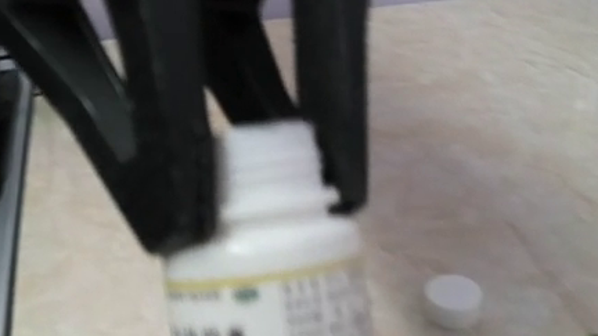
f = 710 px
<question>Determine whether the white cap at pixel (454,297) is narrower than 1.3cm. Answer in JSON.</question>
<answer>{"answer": false}</answer>
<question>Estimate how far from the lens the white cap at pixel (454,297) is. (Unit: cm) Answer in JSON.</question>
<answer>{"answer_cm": 34.6}</answer>
